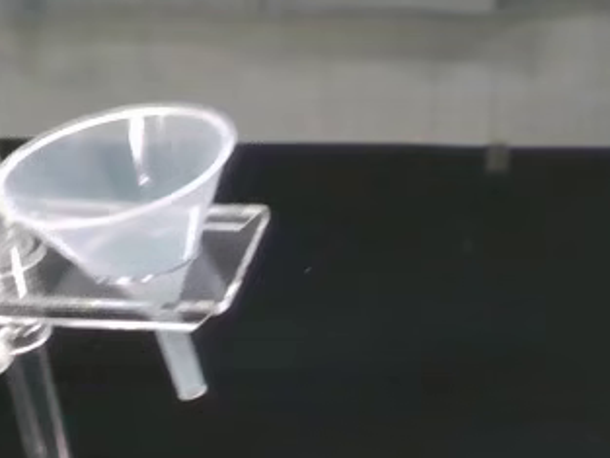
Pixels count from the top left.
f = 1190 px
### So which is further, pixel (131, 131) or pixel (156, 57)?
Pixel (156, 57).

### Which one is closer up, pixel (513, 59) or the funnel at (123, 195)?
The funnel at (123, 195).

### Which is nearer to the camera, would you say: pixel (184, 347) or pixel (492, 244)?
Pixel (184, 347).

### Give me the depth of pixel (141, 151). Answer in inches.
About 18.2 inches.

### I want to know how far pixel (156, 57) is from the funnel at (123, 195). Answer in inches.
About 37.0 inches.

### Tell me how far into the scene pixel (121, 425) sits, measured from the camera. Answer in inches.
About 26.4 inches.

